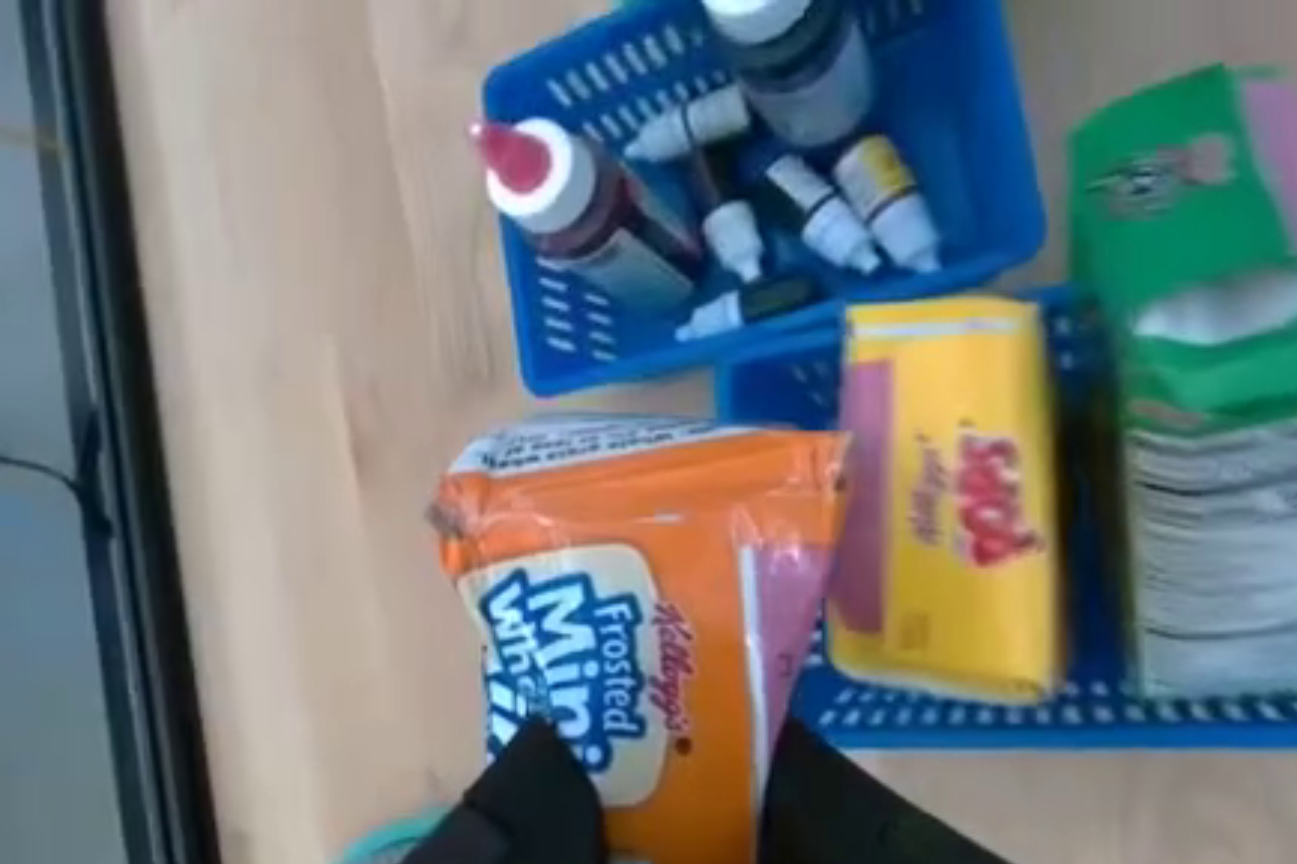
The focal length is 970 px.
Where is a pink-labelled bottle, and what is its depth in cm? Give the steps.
Location: (602, 228)
Opposite edges: (539, 255), (626, 168)
Size in pixels = √((626 − 539)² + (255 − 168)²) = 123 px
Physical size ≈ 3.4 cm
Distance = focal length × physical size / size in pixels = 970 × 3.4 / 123 = 26.8 cm
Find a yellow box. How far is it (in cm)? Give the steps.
Location: (948, 587)
Opposite edges: (945, 300), (945, 692)
Size in pixels = 692 − 300 = 392 px
Physical size ≈ 7.4 cm
Distance = focal length × physical size / size in pixels = 970 × 7.4 / 392 = 18.3 cm
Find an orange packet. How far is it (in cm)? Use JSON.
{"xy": [635, 527], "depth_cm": 8.6}
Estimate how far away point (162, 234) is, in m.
0.471
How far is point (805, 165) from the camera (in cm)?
31.0
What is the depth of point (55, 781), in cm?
181.1
